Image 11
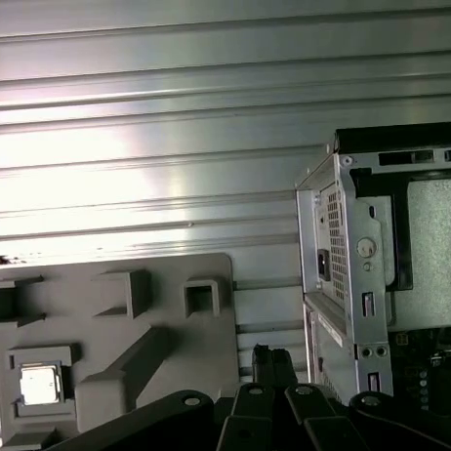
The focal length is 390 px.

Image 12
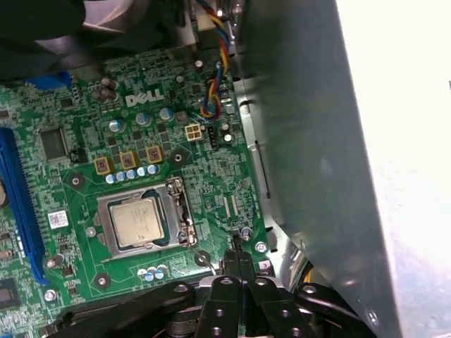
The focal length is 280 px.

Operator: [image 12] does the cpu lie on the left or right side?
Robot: left
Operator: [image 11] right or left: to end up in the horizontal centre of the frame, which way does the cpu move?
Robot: right
